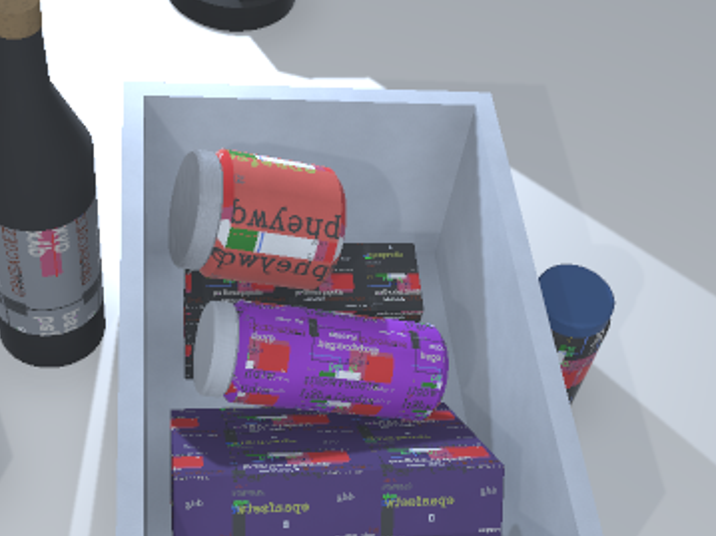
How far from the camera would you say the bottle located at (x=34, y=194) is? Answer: 28.4 inches
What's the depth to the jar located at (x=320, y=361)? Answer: 28.3 inches
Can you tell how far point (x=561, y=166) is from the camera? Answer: 42.0 inches
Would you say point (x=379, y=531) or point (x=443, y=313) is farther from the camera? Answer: point (x=443, y=313)
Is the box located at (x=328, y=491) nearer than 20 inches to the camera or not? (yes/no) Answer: no
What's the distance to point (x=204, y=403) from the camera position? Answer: 33.6 inches
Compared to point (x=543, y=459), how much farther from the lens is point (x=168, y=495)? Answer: 4.3 inches
